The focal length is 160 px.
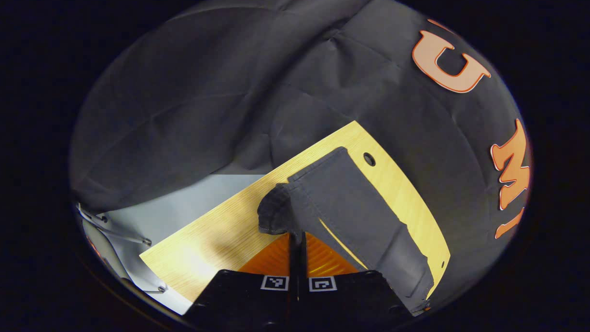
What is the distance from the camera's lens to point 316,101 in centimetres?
63.7

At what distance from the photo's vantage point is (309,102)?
64.2cm

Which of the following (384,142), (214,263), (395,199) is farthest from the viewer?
(384,142)

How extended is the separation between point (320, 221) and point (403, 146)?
508 millimetres

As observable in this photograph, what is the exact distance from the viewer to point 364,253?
278mm

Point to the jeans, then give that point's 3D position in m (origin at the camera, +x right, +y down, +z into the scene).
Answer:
(348, 205), at (0.123, 0.105, 0.333)

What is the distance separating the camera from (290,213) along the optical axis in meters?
0.27

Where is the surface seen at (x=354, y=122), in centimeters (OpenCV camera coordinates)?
(23.7, -19.9, 56.7)

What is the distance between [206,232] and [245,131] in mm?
632

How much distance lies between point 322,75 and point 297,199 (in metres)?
0.57

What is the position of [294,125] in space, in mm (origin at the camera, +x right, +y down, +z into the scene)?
(-3, -224, 733)

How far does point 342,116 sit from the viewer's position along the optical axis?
2.124ft

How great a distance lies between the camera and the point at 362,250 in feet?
0.93

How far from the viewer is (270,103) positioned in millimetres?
637

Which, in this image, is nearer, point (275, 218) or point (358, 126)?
point (275, 218)

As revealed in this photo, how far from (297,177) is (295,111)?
0.48 metres

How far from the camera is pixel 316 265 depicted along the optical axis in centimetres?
8.1
